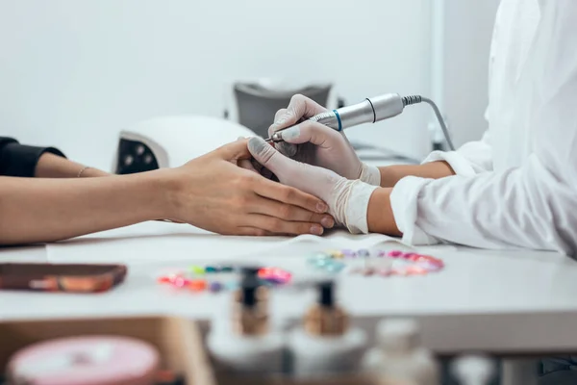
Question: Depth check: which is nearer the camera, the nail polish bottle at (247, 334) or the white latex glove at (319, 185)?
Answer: Looks like the nail polish bottle.

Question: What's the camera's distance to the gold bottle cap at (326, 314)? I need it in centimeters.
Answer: That's 76.9 cm.

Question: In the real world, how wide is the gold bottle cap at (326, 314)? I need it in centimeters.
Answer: Approximately 2.8 cm.

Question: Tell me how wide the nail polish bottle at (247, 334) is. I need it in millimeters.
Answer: Just about 50 mm.

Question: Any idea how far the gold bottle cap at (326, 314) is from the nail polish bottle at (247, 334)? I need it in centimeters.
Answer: About 5.8 cm apart.

